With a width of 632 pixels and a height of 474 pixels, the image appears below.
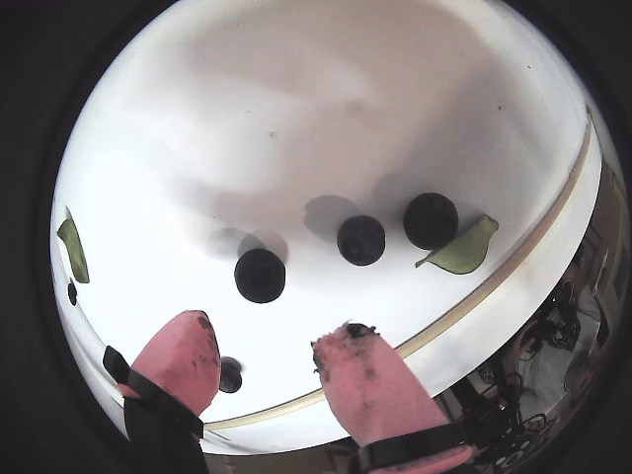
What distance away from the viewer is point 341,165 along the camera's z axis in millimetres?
136

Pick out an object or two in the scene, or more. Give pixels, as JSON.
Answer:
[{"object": "white sheet", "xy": [361, 240]}]
